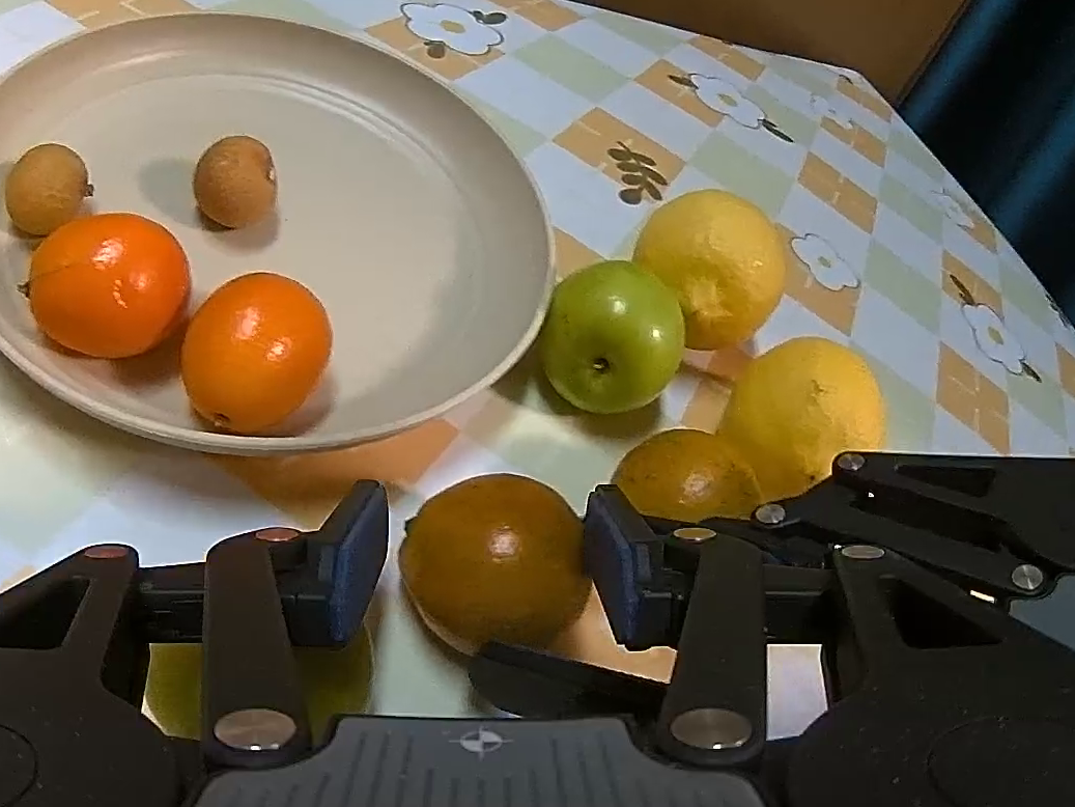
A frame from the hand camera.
Quick check: is the green apple too wide for fingers that open to 2 centimeters?
[1] Yes [2] No
1
Pretend the robot grabs the beige plate seen at (440,198) and brings it to the green apple. Does the gripper carry it left or right in the frame?
[1] right [2] left
1
When the dark orange seen at (497,561) is moved to the dull orange seen at (683,475), does it go right or left in the photo?
[1] left [2] right
2
Which way must the lemon move to reach the dark orange seen at (497,561), left or right?
[1] left [2] right
1
Choose down or up: on screen, which way is the green apple from the beige plate seen at (440,198)?
[1] up [2] down
2
hey, quick one: if someone slid the dark orange seen at (497,561) over to the beige plate seen at (440,198), would it be getting closer to the camera or farther from it?
[1] farther [2] closer
1
